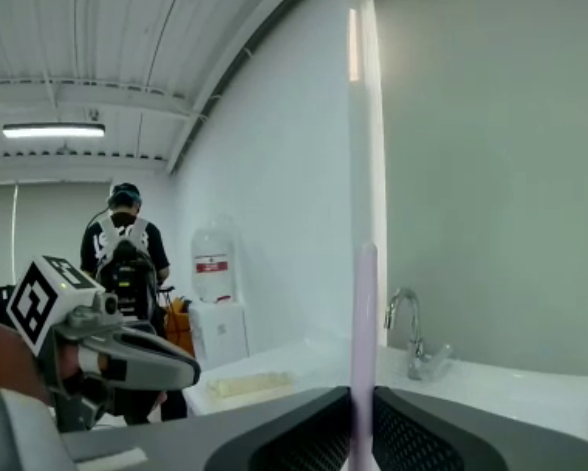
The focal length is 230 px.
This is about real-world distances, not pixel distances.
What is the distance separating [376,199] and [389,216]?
0.277ft

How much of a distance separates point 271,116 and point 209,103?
1600mm

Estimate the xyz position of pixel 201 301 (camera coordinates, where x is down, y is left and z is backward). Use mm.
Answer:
(427, 643, -1596)

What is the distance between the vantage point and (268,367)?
68.2cm

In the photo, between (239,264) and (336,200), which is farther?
(239,264)

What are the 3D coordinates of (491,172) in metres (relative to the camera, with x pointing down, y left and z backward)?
(-0.216, -0.566, -0.535)

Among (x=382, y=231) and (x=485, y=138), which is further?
(x=382, y=231)

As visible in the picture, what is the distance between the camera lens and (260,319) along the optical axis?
1.327 meters

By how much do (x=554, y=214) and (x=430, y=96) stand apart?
0.595 metres

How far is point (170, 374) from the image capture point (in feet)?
0.597

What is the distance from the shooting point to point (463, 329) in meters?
0.566

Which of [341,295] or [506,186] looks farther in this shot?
[341,295]

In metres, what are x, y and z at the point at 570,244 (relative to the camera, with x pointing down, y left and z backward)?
(-0.012, -0.696, -0.336)

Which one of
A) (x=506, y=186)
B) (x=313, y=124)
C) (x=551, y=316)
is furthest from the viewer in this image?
(x=313, y=124)

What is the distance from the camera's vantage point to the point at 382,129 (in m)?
0.884

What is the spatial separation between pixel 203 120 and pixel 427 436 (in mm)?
3219

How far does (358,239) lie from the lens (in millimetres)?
786

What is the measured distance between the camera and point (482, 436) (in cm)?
4.0

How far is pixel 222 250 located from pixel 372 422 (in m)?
1.580

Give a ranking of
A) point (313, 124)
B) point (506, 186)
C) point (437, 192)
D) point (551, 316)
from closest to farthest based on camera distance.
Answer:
point (551, 316) → point (506, 186) → point (437, 192) → point (313, 124)

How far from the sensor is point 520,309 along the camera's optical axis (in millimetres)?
429

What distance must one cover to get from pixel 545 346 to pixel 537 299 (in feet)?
0.472

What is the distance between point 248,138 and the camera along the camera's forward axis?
1551 mm
